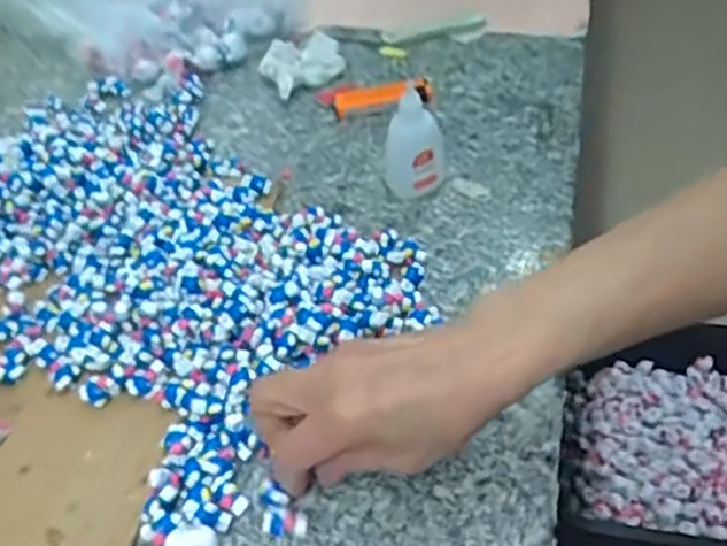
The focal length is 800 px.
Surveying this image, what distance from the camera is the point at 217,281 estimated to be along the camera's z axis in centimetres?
50.8

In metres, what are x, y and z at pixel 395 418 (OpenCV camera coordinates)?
(0.015, 0.068, 0.374)

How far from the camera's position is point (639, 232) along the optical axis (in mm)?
377

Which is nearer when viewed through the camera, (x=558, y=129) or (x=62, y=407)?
(x=62, y=407)

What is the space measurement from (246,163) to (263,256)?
0.13 m

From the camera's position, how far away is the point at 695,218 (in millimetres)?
367

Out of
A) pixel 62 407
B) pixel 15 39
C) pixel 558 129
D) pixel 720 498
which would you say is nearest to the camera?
pixel 62 407

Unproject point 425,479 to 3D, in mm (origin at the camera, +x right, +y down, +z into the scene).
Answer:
(33, 110, 427)

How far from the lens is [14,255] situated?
22.40 inches

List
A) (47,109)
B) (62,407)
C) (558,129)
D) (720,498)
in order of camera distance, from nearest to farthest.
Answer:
(62,407), (558,129), (47,109), (720,498)

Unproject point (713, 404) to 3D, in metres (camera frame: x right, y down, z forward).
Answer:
(0.512, 0.191, 1.148)

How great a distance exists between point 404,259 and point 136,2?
417mm

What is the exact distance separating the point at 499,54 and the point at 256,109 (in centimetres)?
22.5

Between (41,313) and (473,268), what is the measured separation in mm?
285

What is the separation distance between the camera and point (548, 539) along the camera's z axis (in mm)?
396

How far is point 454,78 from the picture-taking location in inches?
27.94

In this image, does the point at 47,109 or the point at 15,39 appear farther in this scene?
the point at 15,39

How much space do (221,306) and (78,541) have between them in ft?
0.50

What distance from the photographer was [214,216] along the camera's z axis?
0.57 meters

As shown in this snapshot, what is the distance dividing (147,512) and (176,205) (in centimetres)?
24.7

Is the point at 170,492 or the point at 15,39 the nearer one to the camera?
the point at 170,492

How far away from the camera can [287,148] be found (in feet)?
2.16

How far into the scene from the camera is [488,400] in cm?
37.7
